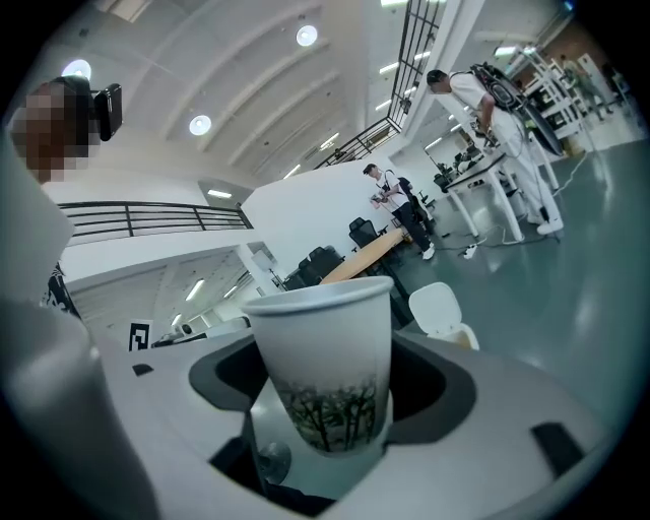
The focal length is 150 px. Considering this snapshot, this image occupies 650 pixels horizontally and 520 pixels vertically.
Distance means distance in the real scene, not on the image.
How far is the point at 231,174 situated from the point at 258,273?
4.45 metres

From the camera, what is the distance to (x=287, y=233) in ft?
12.57

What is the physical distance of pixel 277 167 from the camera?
21.953ft

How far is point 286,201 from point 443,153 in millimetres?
6939

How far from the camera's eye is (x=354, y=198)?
10.933ft

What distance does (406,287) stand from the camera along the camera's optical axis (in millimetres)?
1782

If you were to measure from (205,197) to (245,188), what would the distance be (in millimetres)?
1638

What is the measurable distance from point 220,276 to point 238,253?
2201 mm

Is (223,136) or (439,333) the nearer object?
(439,333)

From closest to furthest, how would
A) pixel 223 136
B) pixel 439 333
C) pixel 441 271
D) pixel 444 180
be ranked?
pixel 439 333 → pixel 441 271 → pixel 223 136 → pixel 444 180

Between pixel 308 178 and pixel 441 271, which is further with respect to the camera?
pixel 308 178

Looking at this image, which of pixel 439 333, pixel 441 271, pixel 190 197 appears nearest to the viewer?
pixel 439 333

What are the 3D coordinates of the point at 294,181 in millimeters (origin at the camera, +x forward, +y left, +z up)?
(3581, 819, 1946)

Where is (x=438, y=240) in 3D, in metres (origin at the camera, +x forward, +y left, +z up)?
(2.216, -1.859, 0.304)

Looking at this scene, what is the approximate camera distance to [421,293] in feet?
1.79

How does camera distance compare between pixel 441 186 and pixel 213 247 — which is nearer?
pixel 213 247

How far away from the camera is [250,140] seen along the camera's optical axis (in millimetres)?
4490

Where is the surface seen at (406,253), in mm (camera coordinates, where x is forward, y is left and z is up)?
(2788, -1563, 98)

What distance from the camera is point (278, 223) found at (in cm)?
385.3

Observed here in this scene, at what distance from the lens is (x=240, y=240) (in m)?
3.36

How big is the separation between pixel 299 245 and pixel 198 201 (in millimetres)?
2925

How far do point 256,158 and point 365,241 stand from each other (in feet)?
19.55

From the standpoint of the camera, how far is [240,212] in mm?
4147
